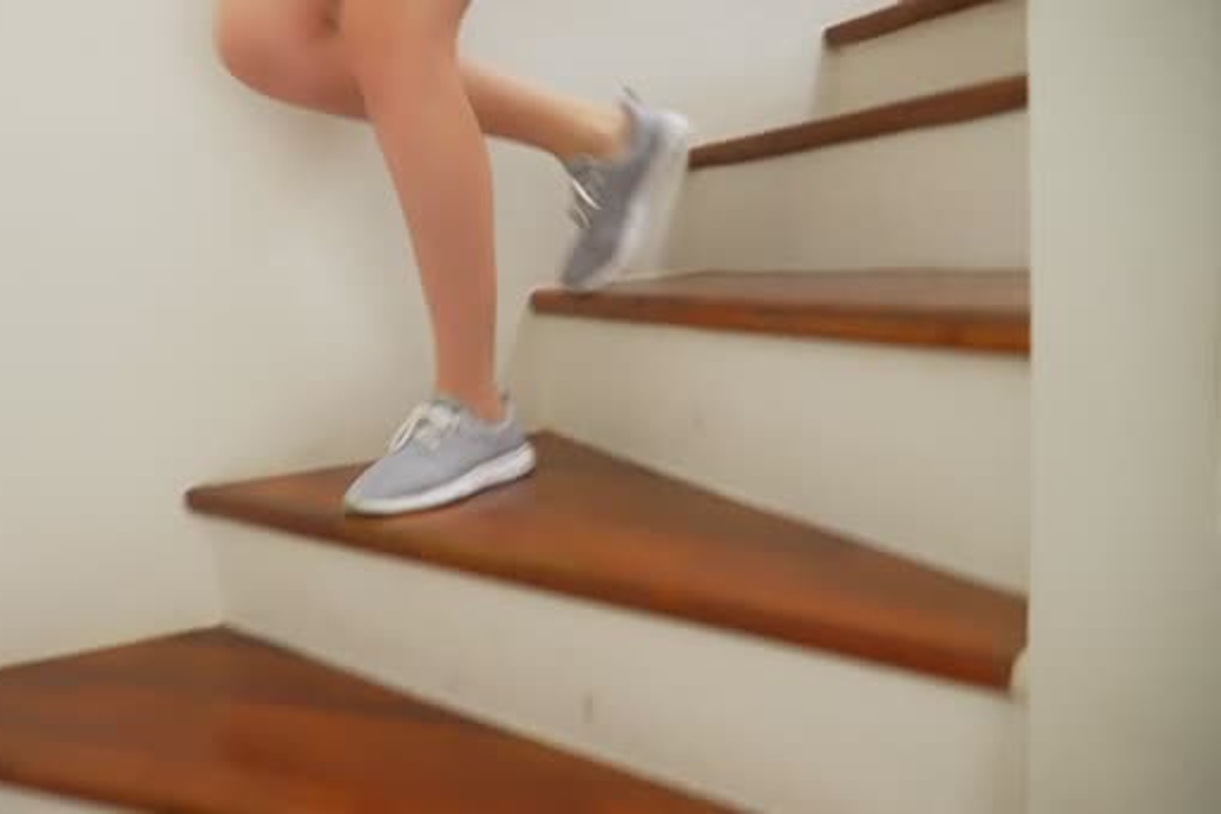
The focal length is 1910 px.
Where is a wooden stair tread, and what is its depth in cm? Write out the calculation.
Location: (667, 562)
Endpoints: (196, 491), (1024, 627)
Size in the image = sqrt((1024 - 196)^2 + (627 - 491)^2) = 839 px
Physical size: about 88.3 cm
Depth = focal length * physical size / size in the image = 1910 * 88.3 / 839 = 201.0 cm
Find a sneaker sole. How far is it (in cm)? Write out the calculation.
Location: (458, 484)
Endpoints: (351, 510), (536, 460)
Size in the image = sqrt((536 - 351)^2 + (510 - 460)^2) = 192 px
Physical size: about 23.3 cm
Depth = focal length * physical size / size in the image = 1910 * 23.3 / 192 = 231.8 cm
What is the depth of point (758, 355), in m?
2.18
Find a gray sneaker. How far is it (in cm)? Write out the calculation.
Location: (624, 196)
Endpoints: (579, 289), (667, 113)
Size in the image = sqrt((667 - 579)^2 + (289 - 113)^2) = 197 px
Physical size: about 26.6 cm
Depth = focal length * physical size / size in the image = 1910 * 26.6 / 197 = 257.9 cm
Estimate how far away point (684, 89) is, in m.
2.94
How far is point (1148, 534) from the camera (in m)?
1.65
